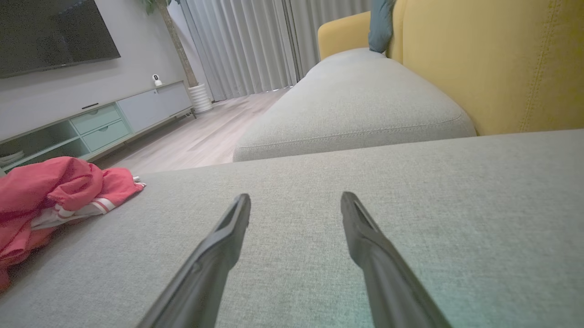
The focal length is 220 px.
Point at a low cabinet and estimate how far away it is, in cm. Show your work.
Position in the image: (91, 123)
Edge pixels: (85, 111), (101, 155)
Span in pixels = √((101 − 85)² + (155 − 111)²) = 47 px
Real span ≈ 37.2 cm
Distance from the camera = focal length × real span / span in pixels = 220 × 37.2 / 47 = 174.1 cm
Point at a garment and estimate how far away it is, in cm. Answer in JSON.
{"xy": [50, 195], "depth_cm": 25.7}
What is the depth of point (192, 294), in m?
0.06
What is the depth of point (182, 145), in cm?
199.9
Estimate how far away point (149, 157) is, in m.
1.90
